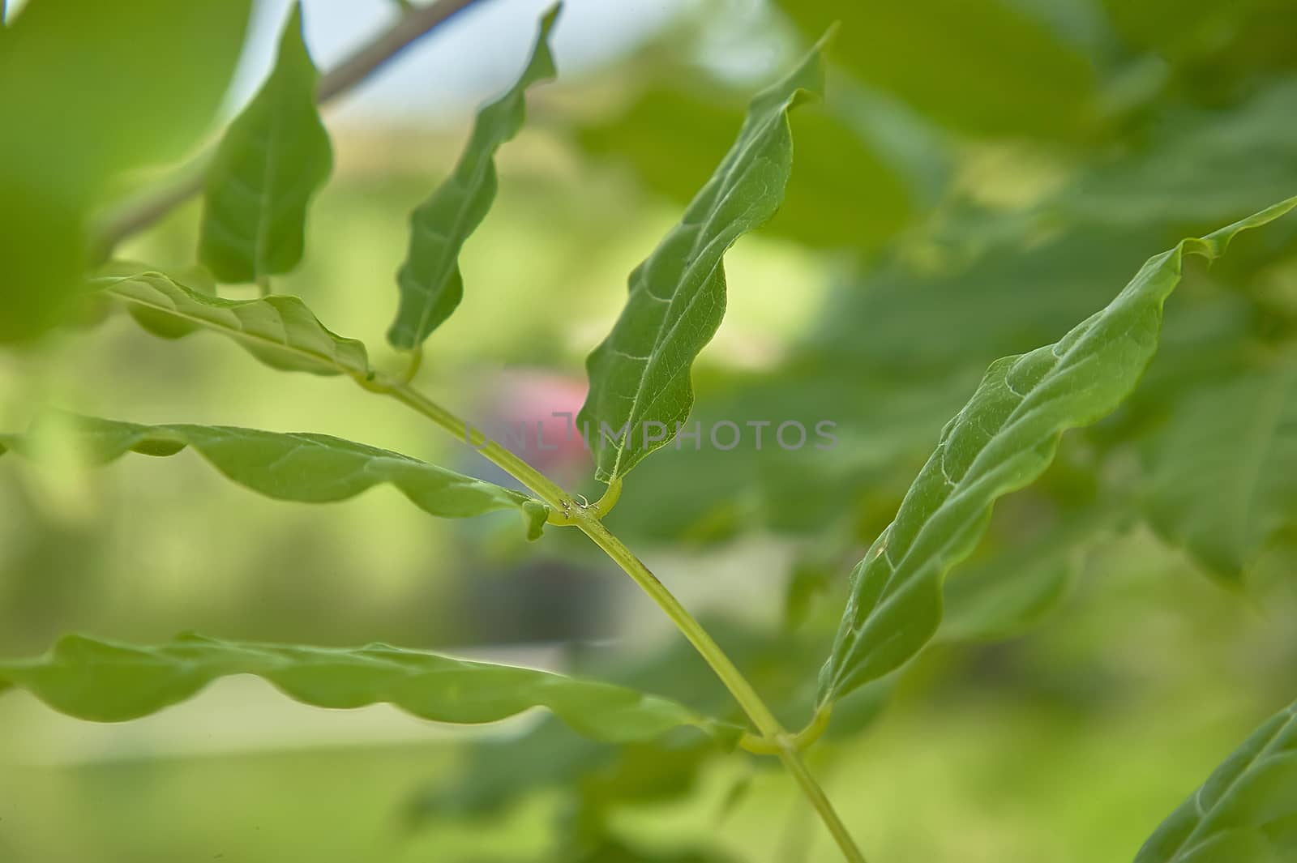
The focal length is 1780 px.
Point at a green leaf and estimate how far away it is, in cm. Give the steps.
Position in the image: (687, 288)
Edge pixels: (598, 475), (828, 35)
Apparent span = √((828 - 598)² + (475 - 35)²) = 496 px
Physical span ≈ 8.0 cm
Depth = focal length · physical span / apparent span = 1780 · 8.0 / 496 = 28.7 cm
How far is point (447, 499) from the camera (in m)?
0.267
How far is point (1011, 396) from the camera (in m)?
0.275
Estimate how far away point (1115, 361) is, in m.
0.262
